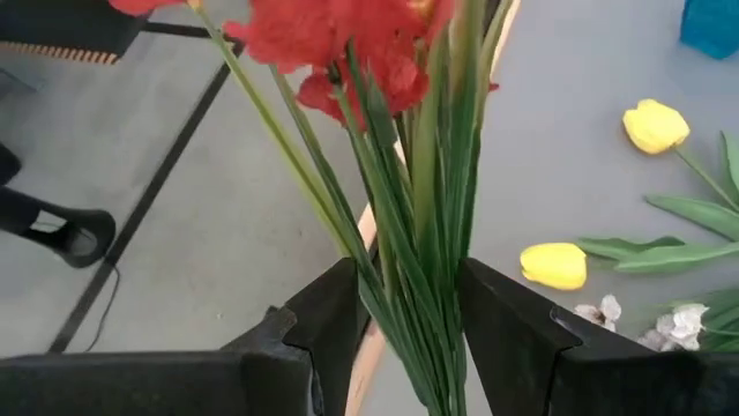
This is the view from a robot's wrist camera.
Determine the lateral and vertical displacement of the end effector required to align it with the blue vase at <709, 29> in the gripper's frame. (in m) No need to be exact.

Aligning the claw with the blue vase at <709, 29> in the gripper's own frame takes 0.27 m to the right and 0.09 m up.

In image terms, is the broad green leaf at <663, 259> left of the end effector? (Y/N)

N

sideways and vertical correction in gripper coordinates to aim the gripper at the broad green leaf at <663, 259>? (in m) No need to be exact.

You'd move 0.20 m to the right and 0.07 m down.

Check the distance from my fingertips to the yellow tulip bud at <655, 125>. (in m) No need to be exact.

I estimate 0.29 m.

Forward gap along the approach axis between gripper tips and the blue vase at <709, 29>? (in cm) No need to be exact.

I'd say 25 cm.

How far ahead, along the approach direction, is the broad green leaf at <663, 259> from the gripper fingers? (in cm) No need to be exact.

Looks like 14 cm.

